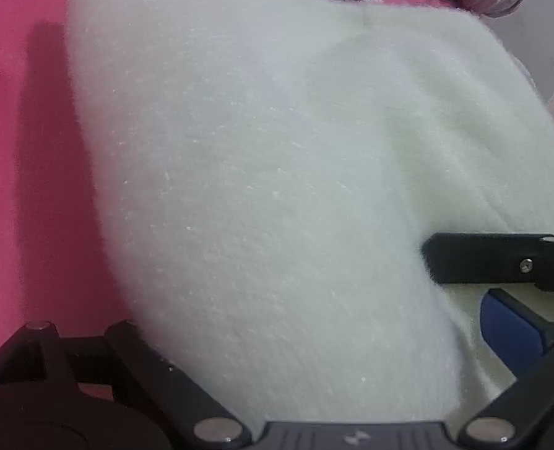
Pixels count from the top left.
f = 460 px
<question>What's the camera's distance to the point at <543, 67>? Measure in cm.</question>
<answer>145.6 cm</answer>
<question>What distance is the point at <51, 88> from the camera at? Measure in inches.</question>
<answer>7.7 in</answer>
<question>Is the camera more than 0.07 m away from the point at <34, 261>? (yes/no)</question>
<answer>yes</answer>
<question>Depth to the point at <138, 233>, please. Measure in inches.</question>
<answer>3.9 in</answer>
